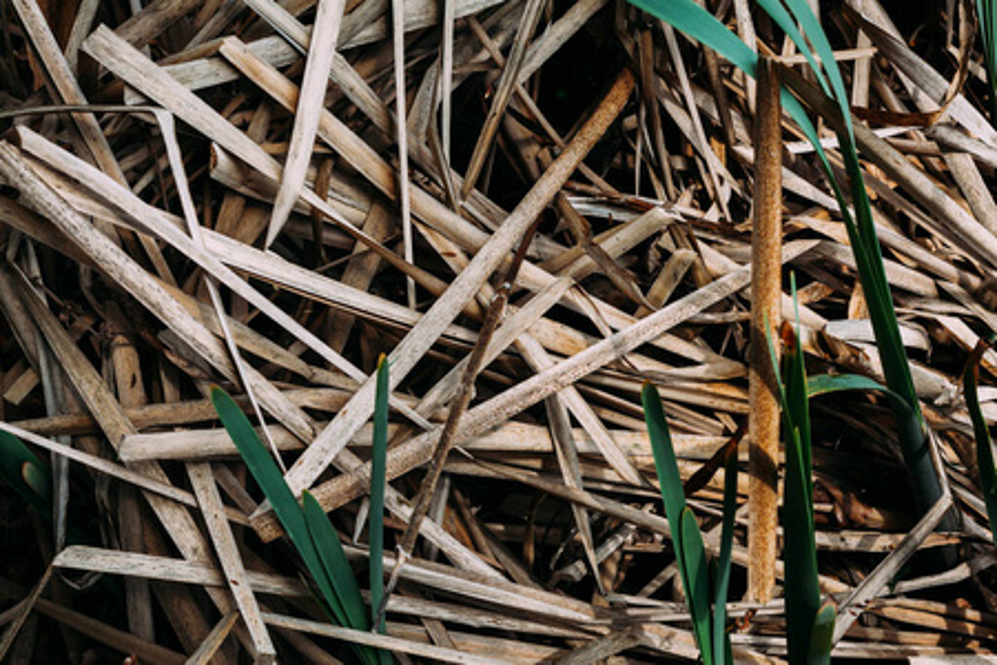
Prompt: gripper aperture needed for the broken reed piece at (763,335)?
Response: Around 16 millimetres, I'd say.

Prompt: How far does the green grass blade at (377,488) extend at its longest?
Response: Estimated 180 millimetres.

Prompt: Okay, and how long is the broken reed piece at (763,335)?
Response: About 391 millimetres, I think.

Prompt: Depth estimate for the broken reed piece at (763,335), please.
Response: 869 millimetres.

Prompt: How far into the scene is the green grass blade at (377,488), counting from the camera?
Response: I'd say 790 millimetres.

